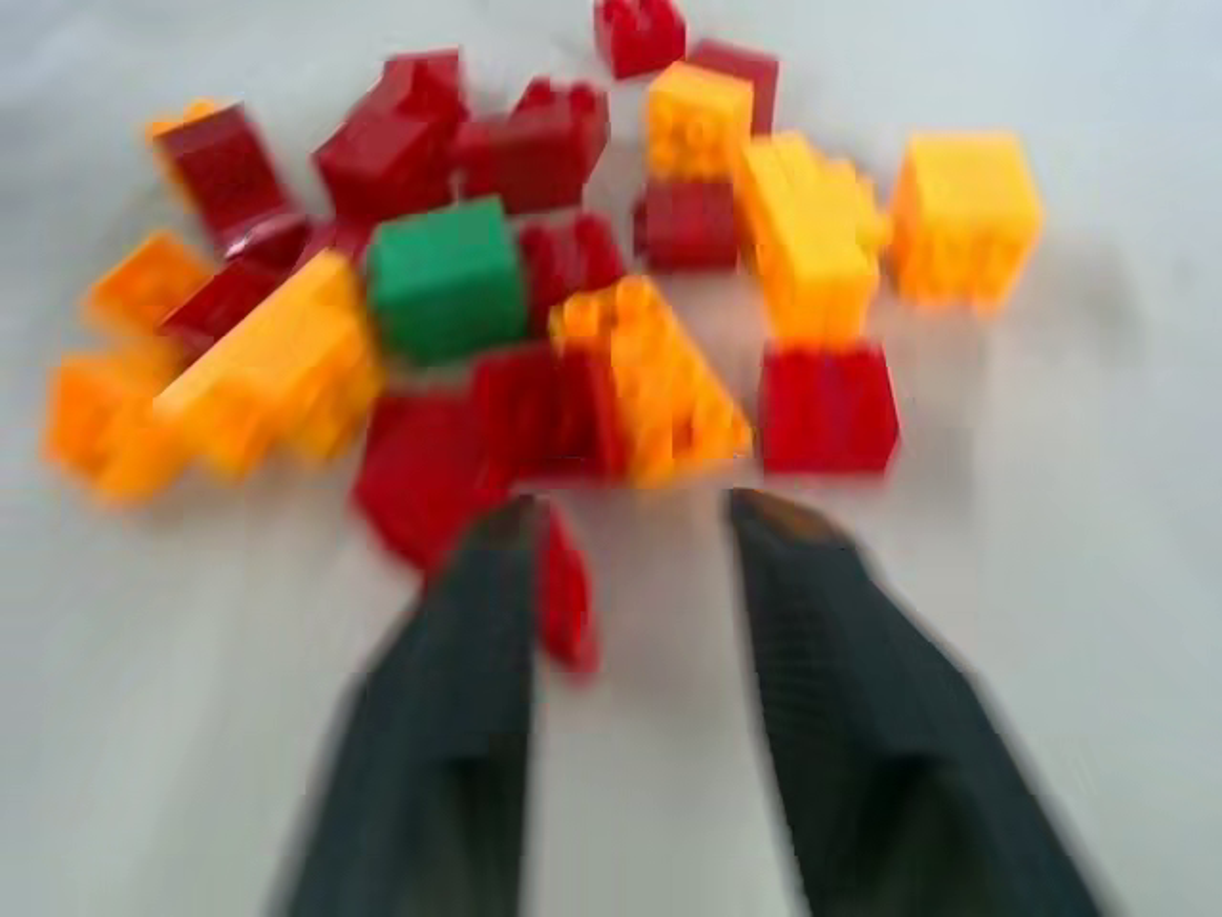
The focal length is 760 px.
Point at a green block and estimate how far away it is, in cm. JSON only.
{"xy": [447, 295], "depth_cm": 19.0}
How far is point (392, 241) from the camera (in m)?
0.197
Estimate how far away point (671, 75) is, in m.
0.232
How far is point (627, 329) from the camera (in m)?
0.180
